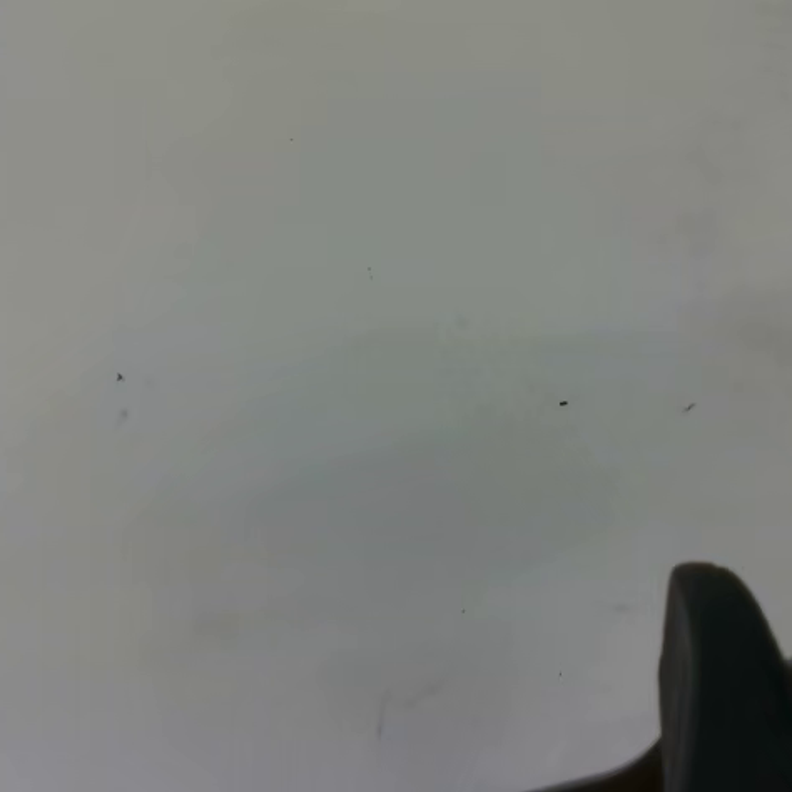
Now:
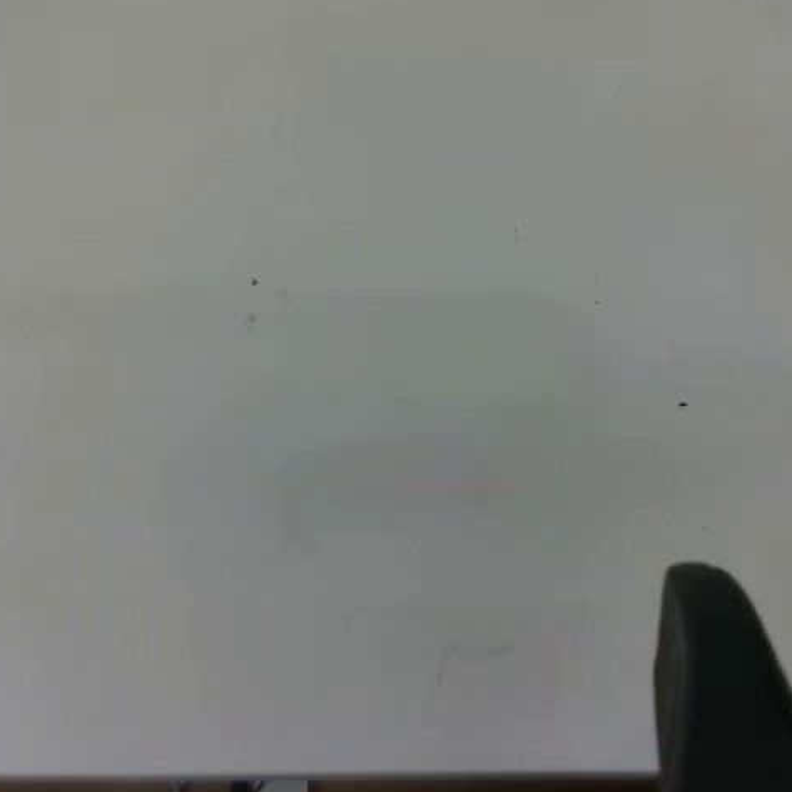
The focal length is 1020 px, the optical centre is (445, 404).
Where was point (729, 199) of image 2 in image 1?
[565, 193]
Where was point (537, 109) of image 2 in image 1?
[363, 144]
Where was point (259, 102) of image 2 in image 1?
[87, 195]
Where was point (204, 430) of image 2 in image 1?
[95, 536]
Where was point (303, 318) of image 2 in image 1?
[173, 401]
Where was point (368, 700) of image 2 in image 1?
[313, 770]
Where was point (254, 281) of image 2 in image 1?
[120, 376]
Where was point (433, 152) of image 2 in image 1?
[270, 208]
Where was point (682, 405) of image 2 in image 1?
[561, 402]
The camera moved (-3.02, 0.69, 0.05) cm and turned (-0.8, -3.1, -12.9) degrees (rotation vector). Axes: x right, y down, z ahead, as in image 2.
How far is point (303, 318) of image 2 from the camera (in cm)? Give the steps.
Match in image 1: (173, 401)
Lens distortion: small
Corrected for the turn = (173, 401) rotated by (0.8, 3.1, 12.9) degrees = (240, 333)
Shift in x = 240 − 303 = -63 px
Pixels from centre = 240 − 445 = -205 px
Depth = (focal length × move right − pixels from centre × move ahead) ÷ shift = (1020 × (-3.02) − (-205) × 0.05) ÷ (-63) = (-3080.4 − (-10.25)) ÷ (-63) = -3070.15 ÷ (-63) = 48.7 cm
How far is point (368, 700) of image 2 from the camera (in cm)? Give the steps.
Match in image 1: (313, 770)
Lens distortion: small
Corrected for the turn = (313, 770) rotated by (0.8, 3.1, 12.9) degrees = (293, 719)
Shift in x = 293 − 368 = -75 px
Pixels from centre = 293 − 445 = -152 px
Depth = (focal length × move right − pixels from centre × move ahead) ÷ shift = (1020 × (-3.02) − (-152) × 0.05) ÷ (-75) = (-3080.4 − (-7.6)) ÷ (-75) = -3072.8 ÷ (-75) = 41.0 cm
